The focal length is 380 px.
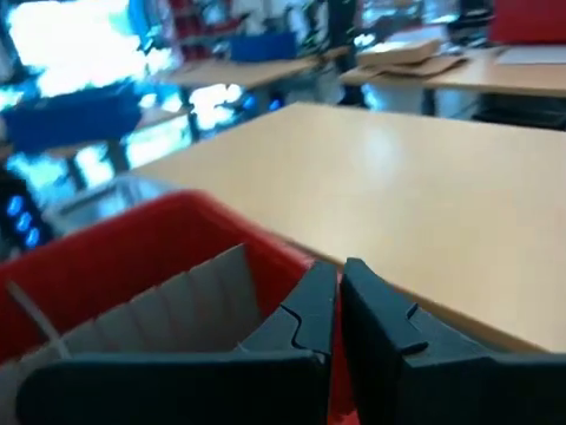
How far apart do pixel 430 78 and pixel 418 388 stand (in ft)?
5.75

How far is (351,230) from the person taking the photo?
2.310 ft

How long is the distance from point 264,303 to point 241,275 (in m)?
0.04

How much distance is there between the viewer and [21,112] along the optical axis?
173.9 centimetres

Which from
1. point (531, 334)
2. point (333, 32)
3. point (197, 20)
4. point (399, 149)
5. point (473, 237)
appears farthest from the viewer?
point (197, 20)

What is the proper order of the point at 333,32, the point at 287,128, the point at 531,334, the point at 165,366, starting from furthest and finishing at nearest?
1. the point at 333,32
2. the point at 287,128
3. the point at 531,334
4. the point at 165,366

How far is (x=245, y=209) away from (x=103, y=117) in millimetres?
1363

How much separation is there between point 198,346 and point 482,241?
0.47m

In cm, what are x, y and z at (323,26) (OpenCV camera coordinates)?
(37.2, -168.3, 343.9)

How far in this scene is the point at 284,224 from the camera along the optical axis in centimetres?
76.3

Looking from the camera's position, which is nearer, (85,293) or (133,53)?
(85,293)

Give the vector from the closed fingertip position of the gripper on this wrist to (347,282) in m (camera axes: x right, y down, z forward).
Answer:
(-0.002, -0.001, -0.019)

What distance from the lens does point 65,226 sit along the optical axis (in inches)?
29.01

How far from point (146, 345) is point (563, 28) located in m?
1.97

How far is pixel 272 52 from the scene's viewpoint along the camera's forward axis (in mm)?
3225

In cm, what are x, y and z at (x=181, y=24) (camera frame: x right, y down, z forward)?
(-118.4, -219.7, 452.2)

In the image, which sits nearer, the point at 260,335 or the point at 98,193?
the point at 260,335

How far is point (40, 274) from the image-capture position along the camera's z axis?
0.48 meters

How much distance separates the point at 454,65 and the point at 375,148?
0.98m

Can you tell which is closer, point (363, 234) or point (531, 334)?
point (531, 334)

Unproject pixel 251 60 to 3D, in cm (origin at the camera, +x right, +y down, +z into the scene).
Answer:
(-26.3, -130.0, 330.0)

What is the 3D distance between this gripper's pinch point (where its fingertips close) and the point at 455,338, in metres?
0.05

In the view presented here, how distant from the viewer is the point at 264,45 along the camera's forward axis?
319.6cm

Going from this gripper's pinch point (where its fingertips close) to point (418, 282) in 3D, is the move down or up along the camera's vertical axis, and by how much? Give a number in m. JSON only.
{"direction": "down", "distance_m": 0.085}

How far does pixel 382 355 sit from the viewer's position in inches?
2.53

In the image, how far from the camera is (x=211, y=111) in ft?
14.10

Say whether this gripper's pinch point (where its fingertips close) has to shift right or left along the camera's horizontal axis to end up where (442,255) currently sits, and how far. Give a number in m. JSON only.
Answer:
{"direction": "right", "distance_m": 0.237}
